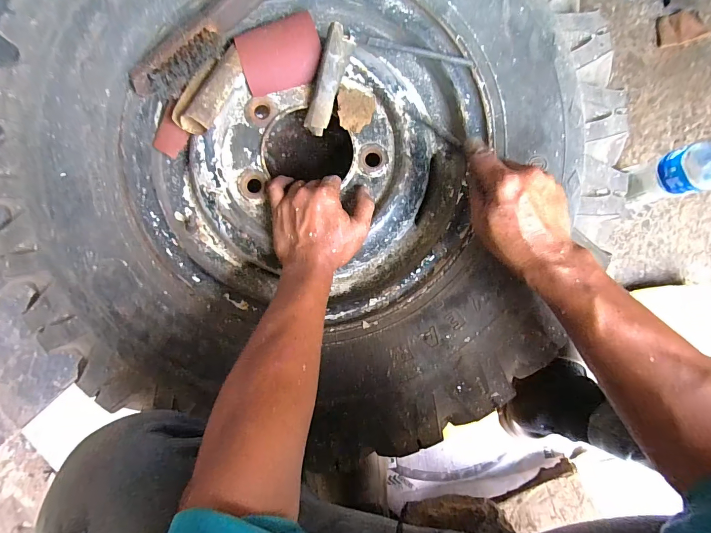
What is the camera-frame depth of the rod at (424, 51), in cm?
44.4
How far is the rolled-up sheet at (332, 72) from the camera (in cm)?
43.2
